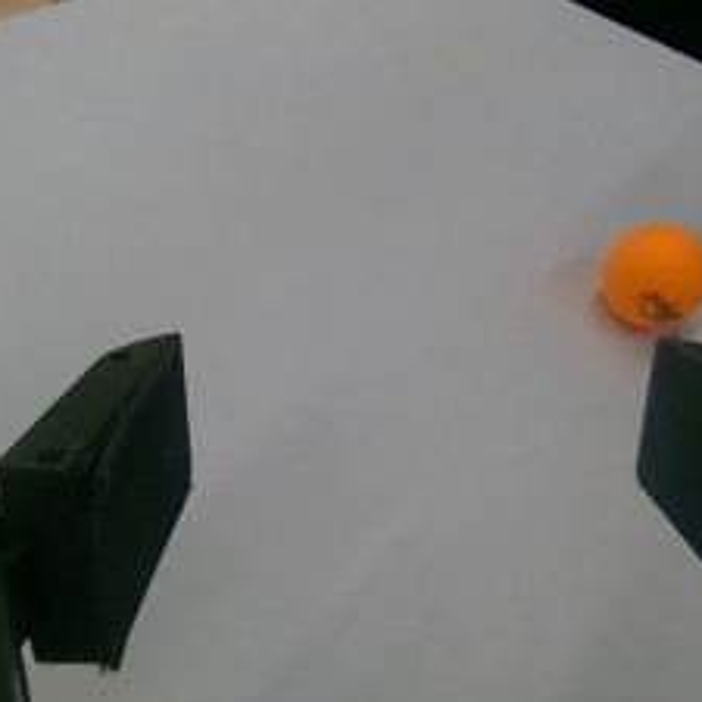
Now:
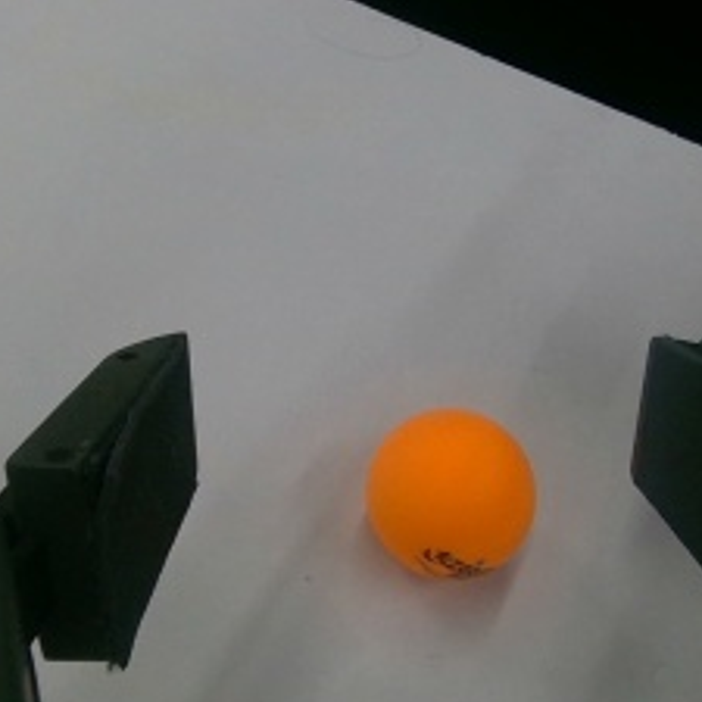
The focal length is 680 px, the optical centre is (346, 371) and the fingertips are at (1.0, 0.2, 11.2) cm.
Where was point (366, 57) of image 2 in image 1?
[586, 43]
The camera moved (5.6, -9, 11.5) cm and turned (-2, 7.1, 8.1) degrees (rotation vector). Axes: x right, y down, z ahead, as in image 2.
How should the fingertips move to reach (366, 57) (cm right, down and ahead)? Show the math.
In image 1: (586, 43)
Lens distortion: small
With the camera's turn undone = (586, 43) rotated by (2, -7.1, -8.1) degrees = (450, 0)
Parallax in x = 450 - 366 = 84 px
Pixels from centre = 450 - 346 = 104 px
Depth = (focal length × move right - pixels from centre × move ahead) / parallax = (680 × 5.6 - 104 × 11.5) / 84 = (3808 - 1196) / 84 = 2612 / 84 = 31.1 cm
Right of the camera = (x - centre x) × depth / focal length = (366 - 346) × 31.1 / 680 = 0.9 cm
Down from the camera = (y - centre y) × depth / focal length = (57 - 371) × 31.1 / 680 = -14.4 cm
From the fingertips = (right, down, depth) - fingertips = (0.9, -14.4, 31.1) - (1.0, 0.2, 11.2) = (-0.1, -14.6, 19.9) cm
Would closing now pinch that exact spot? no
